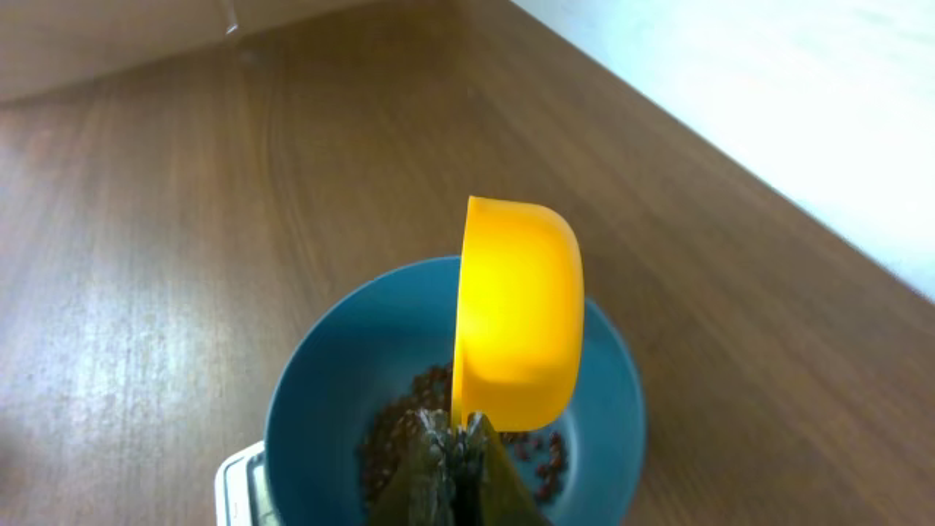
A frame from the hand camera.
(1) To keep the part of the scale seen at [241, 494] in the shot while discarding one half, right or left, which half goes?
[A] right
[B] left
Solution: [A]
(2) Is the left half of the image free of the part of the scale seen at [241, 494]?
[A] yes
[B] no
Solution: [B]
